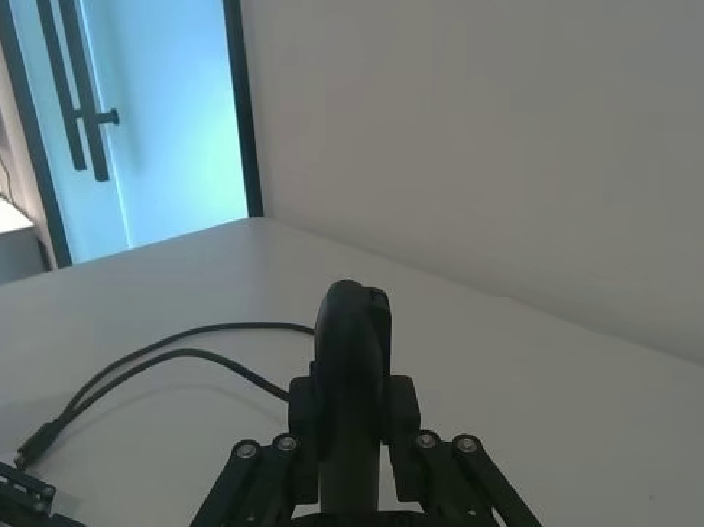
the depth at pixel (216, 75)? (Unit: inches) roughly 35.0in
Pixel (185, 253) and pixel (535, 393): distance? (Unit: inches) roughly 17.7in
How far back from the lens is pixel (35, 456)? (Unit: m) roughly 0.357m
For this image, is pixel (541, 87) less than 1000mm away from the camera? yes
